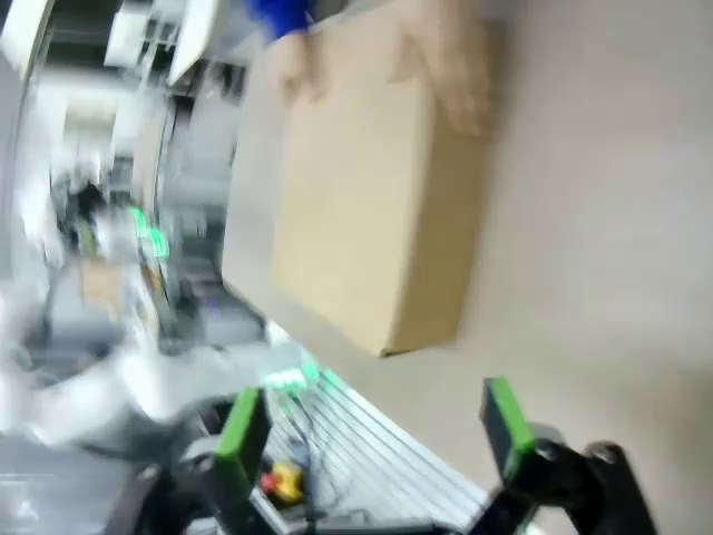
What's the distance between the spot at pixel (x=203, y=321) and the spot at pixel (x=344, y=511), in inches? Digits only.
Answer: 70.5
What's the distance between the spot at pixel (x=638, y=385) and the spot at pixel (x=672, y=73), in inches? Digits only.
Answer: 10.4
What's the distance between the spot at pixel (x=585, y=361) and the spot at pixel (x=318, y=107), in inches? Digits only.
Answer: 15.6
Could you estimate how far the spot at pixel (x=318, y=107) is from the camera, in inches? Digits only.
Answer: 17.7
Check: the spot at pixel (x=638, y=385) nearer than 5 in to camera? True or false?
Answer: False
